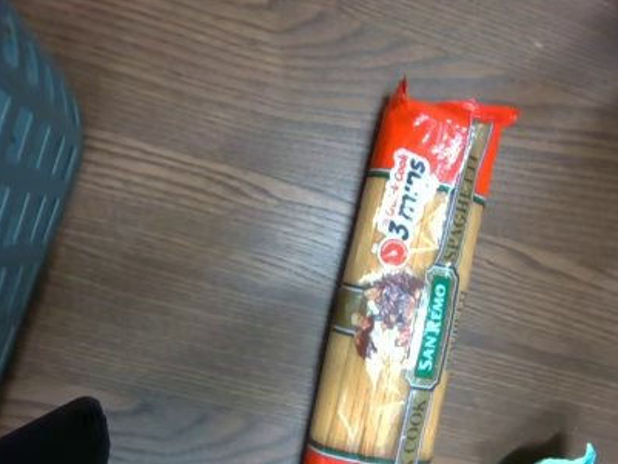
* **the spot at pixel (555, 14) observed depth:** 36.5 centimeters
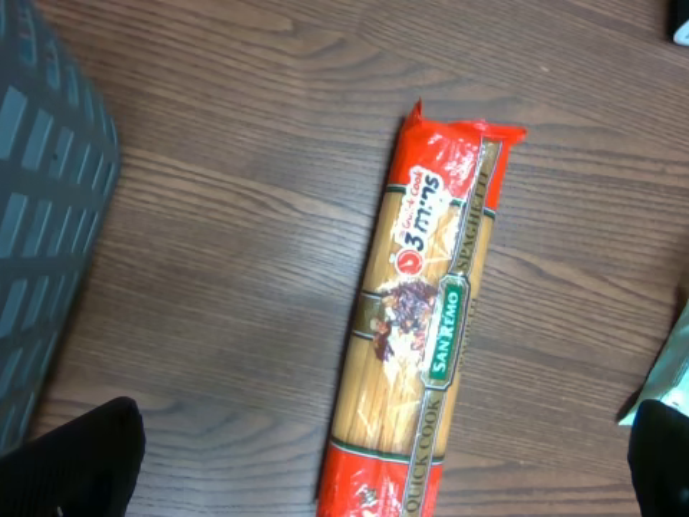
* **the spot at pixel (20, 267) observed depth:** 21.8 centimeters
